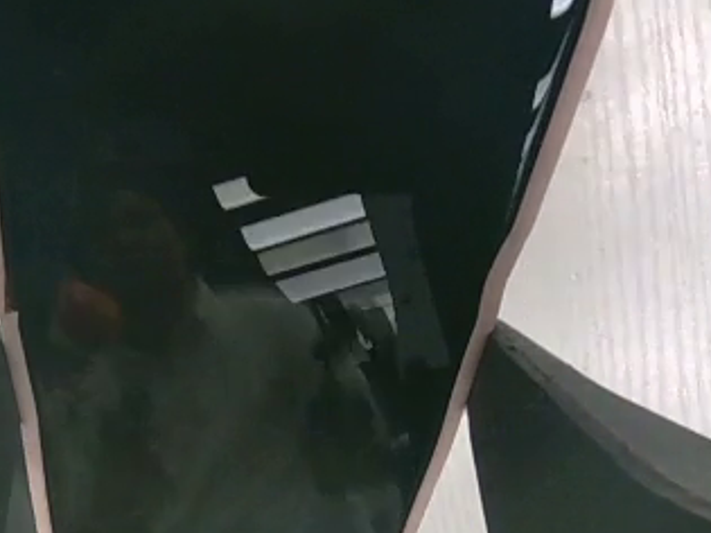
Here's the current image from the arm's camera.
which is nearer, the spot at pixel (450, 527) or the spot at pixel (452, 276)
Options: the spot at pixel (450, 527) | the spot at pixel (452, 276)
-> the spot at pixel (452, 276)
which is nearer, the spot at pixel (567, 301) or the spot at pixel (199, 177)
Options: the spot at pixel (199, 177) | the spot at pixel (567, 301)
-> the spot at pixel (199, 177)
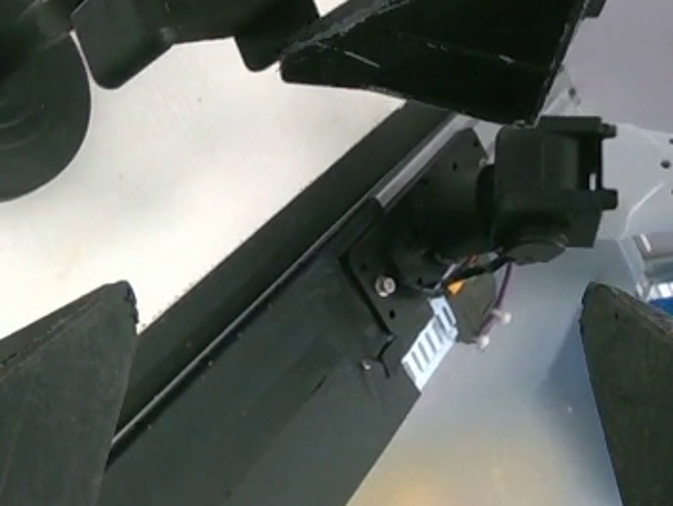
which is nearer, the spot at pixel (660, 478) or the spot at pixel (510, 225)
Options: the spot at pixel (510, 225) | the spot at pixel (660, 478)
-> the spot at pixel (660, 478)
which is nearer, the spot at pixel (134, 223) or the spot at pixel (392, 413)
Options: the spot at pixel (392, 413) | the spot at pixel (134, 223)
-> the spot at pixel (134, 223)
